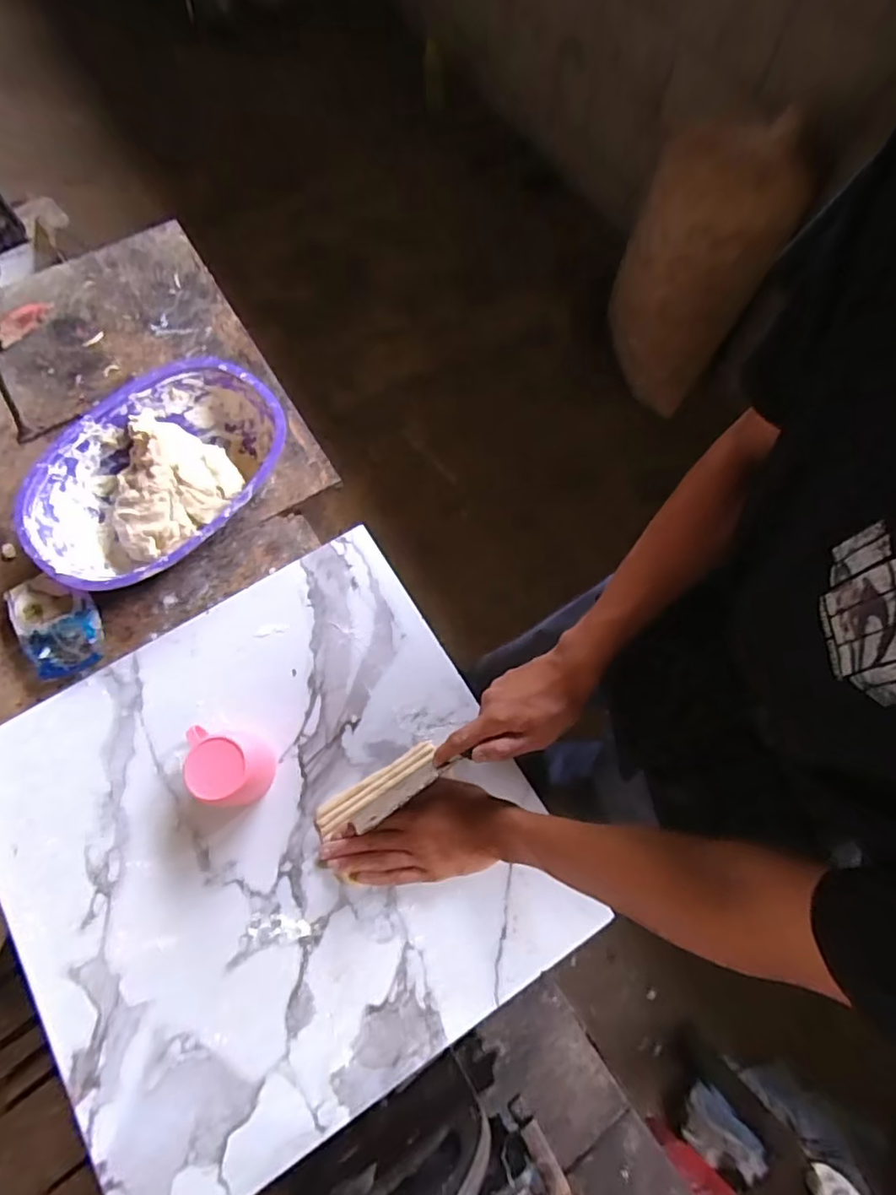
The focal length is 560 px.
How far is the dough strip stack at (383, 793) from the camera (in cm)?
57.4
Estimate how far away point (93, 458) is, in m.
0.626
